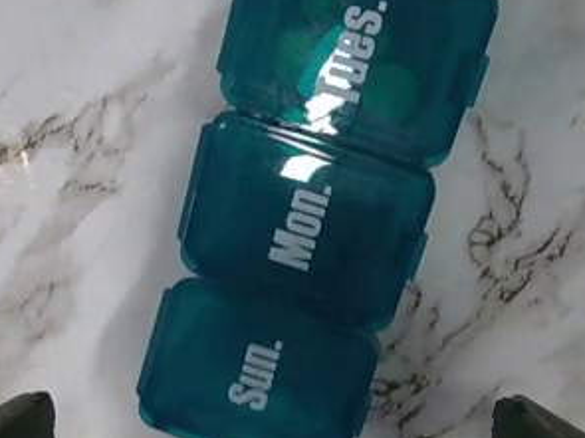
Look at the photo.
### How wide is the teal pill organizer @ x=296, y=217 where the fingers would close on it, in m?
I'd put it at 0.027 m.

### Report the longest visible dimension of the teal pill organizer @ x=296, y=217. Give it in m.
Somewhere around 0.040 m.

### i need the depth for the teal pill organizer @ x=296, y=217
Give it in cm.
12.7 cm, roughly.

